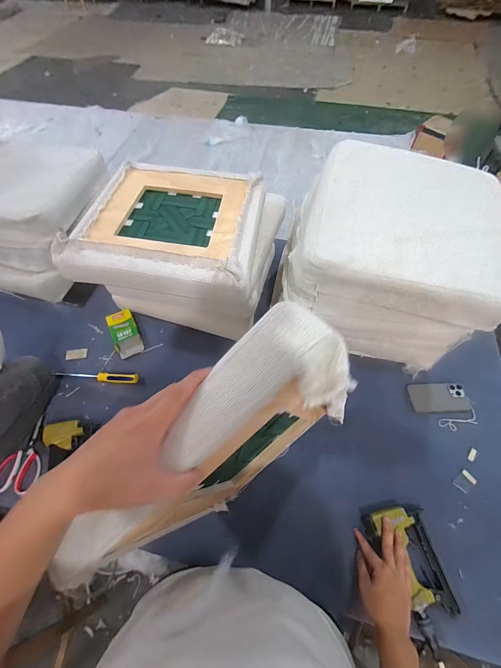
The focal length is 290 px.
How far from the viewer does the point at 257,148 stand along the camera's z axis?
75.79 inches

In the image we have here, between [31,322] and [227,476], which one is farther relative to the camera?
[31,322]

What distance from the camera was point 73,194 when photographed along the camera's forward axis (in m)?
0.95

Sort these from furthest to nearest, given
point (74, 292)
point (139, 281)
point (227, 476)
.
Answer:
point (74, 292) > point (139, 281) > point (227, 476)

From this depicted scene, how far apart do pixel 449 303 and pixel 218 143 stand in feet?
6.42

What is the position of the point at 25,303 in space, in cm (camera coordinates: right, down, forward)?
(-80.2, -10.9, 103.1)

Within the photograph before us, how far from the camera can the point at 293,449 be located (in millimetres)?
753

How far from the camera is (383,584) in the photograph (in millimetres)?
569

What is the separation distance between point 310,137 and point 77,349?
1998 millimetres

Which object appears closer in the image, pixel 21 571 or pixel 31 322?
pixel 21 571

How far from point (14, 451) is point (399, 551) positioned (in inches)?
37.99

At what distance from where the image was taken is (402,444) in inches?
30.43

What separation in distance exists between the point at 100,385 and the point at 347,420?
28.30 inches

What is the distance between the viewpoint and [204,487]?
1.674 feet

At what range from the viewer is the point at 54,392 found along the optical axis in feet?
2.78

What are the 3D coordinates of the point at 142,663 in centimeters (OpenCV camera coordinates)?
(-10.2, 30.9, 27.1)

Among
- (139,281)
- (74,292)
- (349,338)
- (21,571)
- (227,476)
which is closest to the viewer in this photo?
(21,571)

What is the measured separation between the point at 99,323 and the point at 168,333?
0.24m

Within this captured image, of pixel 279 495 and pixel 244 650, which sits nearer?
pixel 244 650

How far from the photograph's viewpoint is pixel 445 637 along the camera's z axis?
57.8 cm

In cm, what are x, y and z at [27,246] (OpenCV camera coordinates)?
(-75.9, -29.8, 98.4)

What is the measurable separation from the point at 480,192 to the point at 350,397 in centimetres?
61.4

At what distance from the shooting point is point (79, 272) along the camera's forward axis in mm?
697
